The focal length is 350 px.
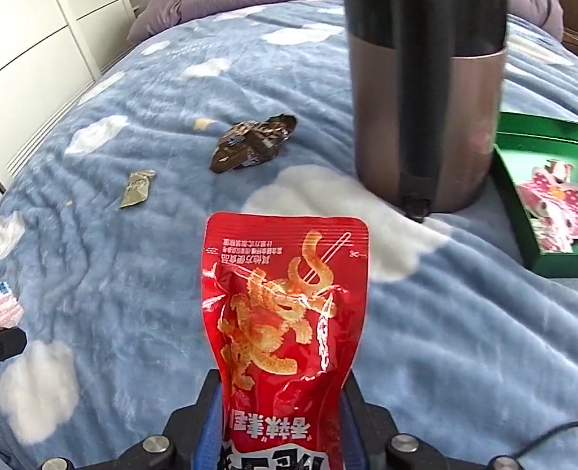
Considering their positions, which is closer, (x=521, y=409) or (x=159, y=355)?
(x=521, y=409)

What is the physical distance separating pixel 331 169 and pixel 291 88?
0.213m

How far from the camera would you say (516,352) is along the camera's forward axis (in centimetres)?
19.7

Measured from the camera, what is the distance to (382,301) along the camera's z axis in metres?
0.248

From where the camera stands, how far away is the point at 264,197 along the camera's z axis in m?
0.342

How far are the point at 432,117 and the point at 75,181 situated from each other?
491 millimetres

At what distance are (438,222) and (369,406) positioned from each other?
0.766 feet

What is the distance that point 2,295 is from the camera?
163 mm

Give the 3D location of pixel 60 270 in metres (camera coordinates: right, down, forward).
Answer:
(-0.268, 0.032, 0.343)

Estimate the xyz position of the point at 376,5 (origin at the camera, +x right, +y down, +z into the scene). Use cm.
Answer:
(5.9, -15.6, 19.1)

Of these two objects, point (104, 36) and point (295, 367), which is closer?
point (295, 367)

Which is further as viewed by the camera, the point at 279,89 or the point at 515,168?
the point at 279,89

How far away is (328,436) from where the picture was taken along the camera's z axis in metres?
0.097

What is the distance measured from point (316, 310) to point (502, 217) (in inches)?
10.40

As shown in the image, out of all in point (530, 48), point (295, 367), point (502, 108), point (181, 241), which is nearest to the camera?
point (295, 367)

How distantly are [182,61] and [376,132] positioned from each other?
2.039 ft

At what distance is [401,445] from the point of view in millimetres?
69

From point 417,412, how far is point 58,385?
0.309m

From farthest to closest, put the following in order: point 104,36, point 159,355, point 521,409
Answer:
point 104,36
point 159,355
point 521,409

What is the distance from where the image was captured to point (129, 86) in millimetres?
697

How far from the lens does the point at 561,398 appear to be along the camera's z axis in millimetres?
166

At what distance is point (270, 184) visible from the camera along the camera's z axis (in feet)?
1.153

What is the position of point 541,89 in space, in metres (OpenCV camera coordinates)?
(0.408, -0.257, 0.423)
